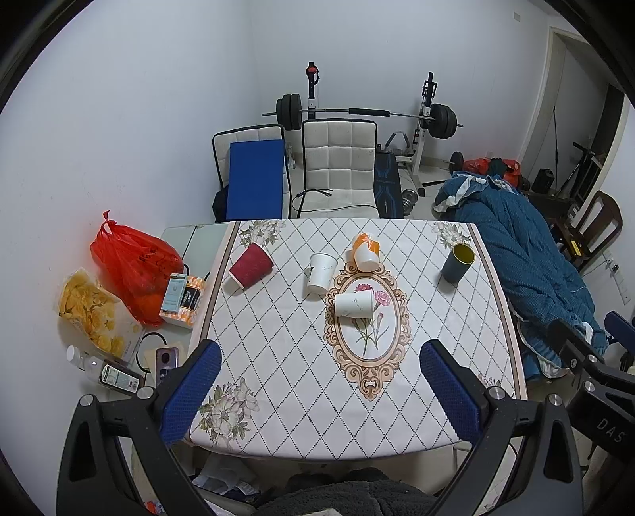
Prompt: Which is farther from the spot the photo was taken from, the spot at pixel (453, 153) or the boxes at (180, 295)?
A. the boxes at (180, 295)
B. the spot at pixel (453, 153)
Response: B.

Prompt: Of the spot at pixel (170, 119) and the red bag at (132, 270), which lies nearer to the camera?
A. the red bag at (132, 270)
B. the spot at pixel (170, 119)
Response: A.

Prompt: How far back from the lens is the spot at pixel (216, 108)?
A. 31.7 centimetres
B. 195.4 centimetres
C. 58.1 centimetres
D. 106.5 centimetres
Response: D.

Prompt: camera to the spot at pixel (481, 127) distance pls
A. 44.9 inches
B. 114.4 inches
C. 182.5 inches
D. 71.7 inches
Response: D.

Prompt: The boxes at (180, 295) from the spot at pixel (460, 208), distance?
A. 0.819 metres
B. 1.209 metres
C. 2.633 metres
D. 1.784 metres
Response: D.

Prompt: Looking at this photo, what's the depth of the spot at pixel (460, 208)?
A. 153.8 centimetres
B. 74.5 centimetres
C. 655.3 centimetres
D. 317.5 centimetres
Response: A.

